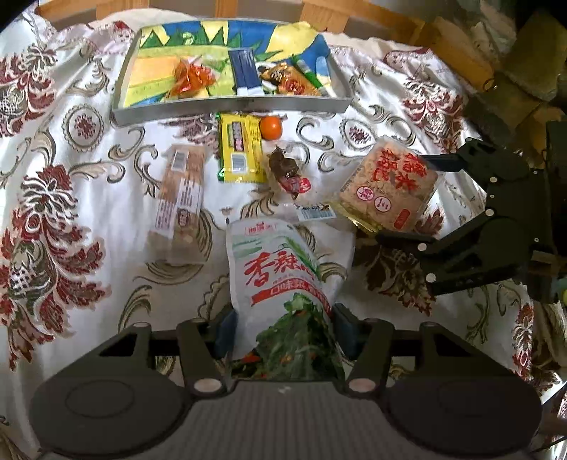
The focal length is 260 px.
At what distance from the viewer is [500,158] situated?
17.2 centimetres

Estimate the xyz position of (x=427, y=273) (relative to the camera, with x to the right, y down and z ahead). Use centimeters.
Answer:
(10.2, 2.0, 16.8)

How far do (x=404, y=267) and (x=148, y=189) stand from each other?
0.28 meters

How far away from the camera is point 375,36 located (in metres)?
0.51

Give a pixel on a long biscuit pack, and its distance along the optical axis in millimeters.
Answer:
(181, 198), 210 millimeters

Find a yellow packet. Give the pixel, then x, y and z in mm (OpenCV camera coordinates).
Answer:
(241, 149), at (-51, -113, 288)

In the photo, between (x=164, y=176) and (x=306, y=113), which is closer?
(x=164, y=176)

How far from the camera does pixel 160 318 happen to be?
170 mm

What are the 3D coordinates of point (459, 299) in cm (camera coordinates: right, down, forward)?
(19.3, 5.9, 24.1)

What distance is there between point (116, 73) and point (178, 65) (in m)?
0.11

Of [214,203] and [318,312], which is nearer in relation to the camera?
[318,312]

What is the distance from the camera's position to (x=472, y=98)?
0.32 metres

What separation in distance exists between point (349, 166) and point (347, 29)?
0.49 m

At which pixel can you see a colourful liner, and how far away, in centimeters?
(218,87), 34.1 centimeters

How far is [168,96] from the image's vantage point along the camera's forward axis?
293 mm

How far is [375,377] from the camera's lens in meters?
0.06

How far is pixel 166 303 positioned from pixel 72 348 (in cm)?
8.6

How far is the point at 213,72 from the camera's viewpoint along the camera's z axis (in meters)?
0.33

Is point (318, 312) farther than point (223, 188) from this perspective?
No

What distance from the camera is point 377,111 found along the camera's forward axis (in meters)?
0.39
